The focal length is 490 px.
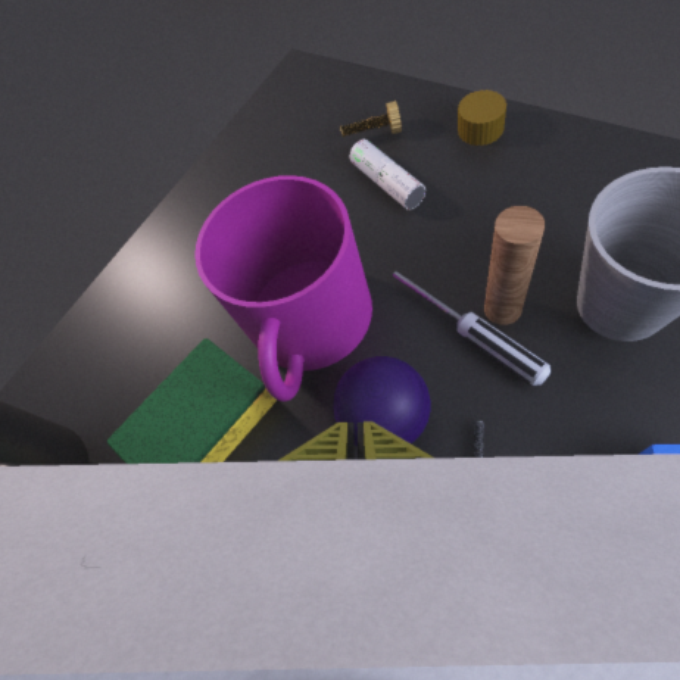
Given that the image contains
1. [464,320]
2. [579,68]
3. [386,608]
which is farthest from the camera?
[579,68]

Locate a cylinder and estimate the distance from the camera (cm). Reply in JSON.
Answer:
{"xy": [512, 262], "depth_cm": 26.0}

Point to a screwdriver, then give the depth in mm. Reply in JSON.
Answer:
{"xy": [492, 340], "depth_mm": 301}

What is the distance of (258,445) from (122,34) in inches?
99.33

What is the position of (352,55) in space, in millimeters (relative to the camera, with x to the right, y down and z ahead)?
(49, -1055, 1842)

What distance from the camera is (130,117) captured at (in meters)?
1.94

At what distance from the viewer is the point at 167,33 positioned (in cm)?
214.9

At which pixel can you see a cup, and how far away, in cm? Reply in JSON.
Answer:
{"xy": [661, 246], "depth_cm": 29.1}

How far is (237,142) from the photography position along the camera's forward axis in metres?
0.45

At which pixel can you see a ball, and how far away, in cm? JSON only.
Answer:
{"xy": [383, 398], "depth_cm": 25.7}

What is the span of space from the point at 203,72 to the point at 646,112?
1.59 meters

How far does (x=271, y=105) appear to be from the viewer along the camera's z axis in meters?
0.47

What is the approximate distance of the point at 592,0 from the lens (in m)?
1.72

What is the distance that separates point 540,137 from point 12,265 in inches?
72.14

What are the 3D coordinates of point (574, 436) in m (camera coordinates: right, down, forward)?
(0.139, 0.057, 0.281)

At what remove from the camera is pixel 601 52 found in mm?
1600

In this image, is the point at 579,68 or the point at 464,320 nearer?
the point at 464,320

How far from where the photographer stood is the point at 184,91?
6.373 feet

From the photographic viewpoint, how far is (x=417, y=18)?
186.3 centimetres

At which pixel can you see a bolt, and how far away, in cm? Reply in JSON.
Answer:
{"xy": [479, 439], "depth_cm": 28.5}

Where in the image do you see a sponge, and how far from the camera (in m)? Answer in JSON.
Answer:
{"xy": [195, 412], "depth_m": 0.306}

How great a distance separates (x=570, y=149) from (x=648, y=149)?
0.178ft
